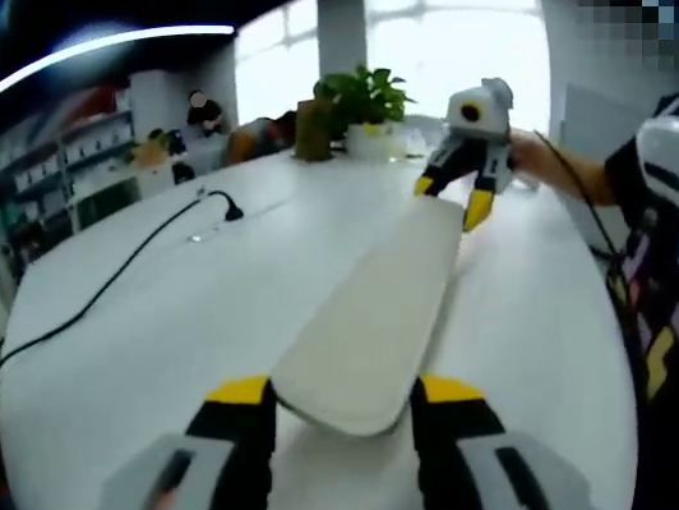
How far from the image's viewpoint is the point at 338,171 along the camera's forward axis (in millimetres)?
739

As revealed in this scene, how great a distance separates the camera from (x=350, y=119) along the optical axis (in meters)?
0.893

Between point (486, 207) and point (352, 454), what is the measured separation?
241mm

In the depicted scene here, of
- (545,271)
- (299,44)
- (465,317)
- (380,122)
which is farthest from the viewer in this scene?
(299,44)

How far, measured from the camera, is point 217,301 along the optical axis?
254mm

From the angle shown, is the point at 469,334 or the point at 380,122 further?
the point at 380,122

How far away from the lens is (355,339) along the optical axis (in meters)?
0.112

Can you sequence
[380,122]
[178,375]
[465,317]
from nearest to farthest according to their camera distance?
1. [178,375]
2. [465,317]
3. [380,122]

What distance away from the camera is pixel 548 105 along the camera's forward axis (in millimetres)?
1493

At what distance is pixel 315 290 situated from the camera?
0.865ft

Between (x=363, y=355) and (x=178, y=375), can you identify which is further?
(x=178, y=375)

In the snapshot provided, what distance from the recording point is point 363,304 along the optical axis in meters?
0.131

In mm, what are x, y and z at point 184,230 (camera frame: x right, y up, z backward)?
(-286, 46, -434)

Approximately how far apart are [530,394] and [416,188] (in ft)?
0.771

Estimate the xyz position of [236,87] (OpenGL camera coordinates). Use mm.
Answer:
(-1629, 2637, -3399)

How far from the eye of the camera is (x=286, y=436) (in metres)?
0.133

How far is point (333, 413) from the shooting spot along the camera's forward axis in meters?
0.083

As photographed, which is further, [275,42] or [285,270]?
[275,42]

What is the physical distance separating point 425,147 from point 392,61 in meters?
1.660

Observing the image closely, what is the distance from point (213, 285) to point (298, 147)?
81.6 centimetres

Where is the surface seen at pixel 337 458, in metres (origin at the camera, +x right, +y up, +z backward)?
(-0.002, -0.115, -0.120)

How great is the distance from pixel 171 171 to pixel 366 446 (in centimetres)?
276.6

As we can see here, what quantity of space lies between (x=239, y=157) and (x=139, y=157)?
1690mm
